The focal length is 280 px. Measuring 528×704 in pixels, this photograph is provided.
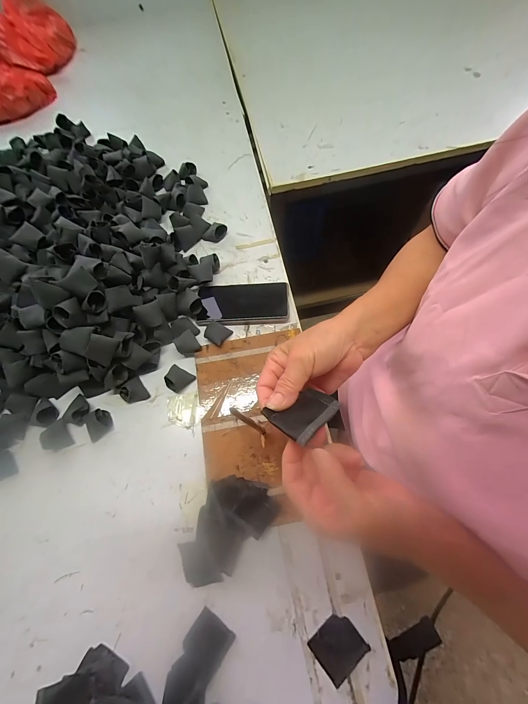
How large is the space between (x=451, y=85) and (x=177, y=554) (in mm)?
1138

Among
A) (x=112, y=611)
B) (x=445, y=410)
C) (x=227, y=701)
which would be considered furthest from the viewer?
(x=112, y=611)

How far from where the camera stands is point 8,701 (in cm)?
33.2

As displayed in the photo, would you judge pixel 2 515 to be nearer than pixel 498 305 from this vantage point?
No

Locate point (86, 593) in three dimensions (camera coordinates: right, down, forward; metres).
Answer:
(-0.231, 0.313, 0.367)

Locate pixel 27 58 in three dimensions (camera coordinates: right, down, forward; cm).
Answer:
(-62.5, -77.3, 74.5)

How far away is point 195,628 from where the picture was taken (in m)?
0.345

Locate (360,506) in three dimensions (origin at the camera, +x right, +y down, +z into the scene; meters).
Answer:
(0.067, 0.106, 0.194)

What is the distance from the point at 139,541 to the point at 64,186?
2.251 feet

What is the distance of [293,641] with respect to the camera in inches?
13.24

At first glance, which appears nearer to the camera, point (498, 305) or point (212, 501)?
point (498, 305)

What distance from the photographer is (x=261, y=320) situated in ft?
1.585

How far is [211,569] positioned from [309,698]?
0.553 feet

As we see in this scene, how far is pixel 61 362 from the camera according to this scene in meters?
0.407

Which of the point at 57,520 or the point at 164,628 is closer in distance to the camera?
the point at 164,628

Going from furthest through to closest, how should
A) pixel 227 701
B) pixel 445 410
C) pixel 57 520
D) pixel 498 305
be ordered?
pixel 57 520 → pixel 227 701 → pixel 445 410 → pixel 498 305

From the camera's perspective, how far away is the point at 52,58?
76.5 centimetres

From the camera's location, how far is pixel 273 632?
339 millimetres

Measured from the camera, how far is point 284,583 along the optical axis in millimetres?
358

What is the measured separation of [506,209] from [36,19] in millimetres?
1251

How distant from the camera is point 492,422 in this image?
20.7 centimetres

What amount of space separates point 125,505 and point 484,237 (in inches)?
20.12

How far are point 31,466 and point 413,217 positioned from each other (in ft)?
3.623
